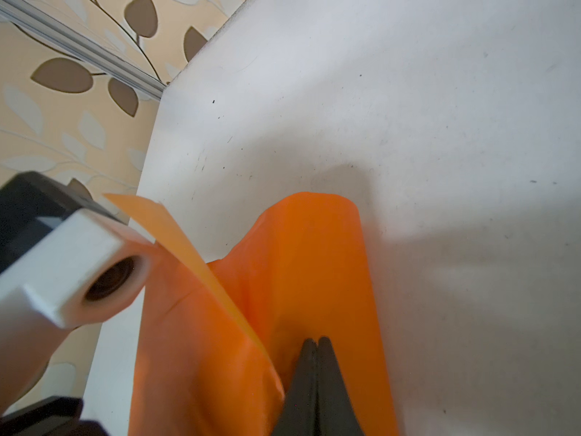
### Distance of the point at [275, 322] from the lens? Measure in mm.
About 106 millimetres

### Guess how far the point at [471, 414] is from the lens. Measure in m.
About 0.101 metres

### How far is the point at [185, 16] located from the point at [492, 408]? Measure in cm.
About 66.2 centimetres

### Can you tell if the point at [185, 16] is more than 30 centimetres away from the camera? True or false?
True

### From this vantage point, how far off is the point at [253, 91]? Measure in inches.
About 12.3 inches

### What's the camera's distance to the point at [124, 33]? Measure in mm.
About 560 millimetres

